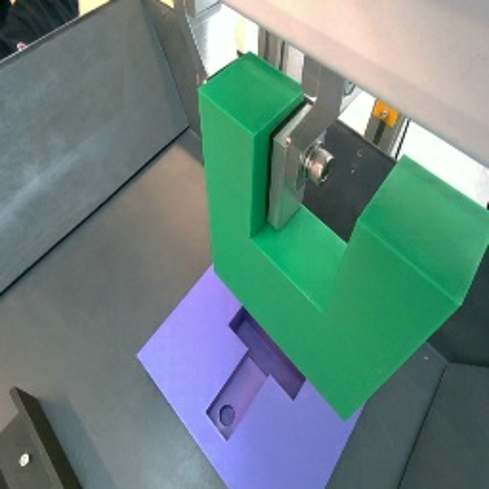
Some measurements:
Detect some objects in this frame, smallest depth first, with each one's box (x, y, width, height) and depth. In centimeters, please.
purple square plate: [138, 267, 221, 222]; 33.8 cm
black metal bracket: [0, 388, 82, 101]; 36.1 cm

